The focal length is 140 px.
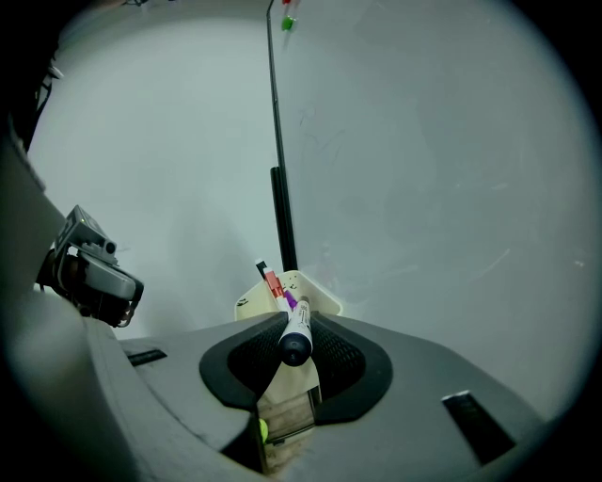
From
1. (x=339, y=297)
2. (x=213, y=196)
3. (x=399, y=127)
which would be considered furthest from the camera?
(x=213, y=196)

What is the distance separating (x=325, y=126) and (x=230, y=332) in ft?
0.512

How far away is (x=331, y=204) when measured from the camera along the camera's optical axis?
11.3cm

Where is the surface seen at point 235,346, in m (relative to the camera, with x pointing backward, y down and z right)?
(-0.053, 0.049, -0.030)

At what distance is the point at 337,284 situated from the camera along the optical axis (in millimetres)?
125

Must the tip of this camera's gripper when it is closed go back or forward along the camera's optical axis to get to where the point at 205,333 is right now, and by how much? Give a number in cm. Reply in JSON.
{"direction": "back", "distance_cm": 4.9}

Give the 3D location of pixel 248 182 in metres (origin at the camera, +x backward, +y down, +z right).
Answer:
(-0.391, -0.170, -0.155)

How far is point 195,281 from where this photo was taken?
392 mm

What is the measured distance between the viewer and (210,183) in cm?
37.3

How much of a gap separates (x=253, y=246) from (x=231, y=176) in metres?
0.221

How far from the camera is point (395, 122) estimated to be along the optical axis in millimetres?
50

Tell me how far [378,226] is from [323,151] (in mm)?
78

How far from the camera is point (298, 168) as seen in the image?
0.155 meters

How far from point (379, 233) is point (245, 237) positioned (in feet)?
1.268

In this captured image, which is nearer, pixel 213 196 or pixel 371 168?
pixel 371 168

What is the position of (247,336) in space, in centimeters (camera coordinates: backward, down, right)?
(-6.3, 5.0, -2.8)

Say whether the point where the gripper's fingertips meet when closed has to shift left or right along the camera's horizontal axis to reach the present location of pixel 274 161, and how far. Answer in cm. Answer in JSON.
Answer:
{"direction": "left", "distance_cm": 7.4}

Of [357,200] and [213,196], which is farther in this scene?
[213,196]

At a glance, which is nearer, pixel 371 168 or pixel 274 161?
pixel 371 168

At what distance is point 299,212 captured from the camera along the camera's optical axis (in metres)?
0.175

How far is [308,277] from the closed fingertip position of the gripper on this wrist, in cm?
8.4

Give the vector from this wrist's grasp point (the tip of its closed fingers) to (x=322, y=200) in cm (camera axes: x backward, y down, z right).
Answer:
(-1.8, -8.8, 2.6)

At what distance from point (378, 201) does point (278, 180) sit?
6.76 inches

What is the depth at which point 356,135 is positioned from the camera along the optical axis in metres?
0.074

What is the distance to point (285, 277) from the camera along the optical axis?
0.718 feet

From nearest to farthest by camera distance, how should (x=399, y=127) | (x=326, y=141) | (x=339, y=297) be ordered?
(x=399, y=127) < (x=326, y=141) < (x=339, y=297)

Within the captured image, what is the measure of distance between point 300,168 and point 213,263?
1.287 ft
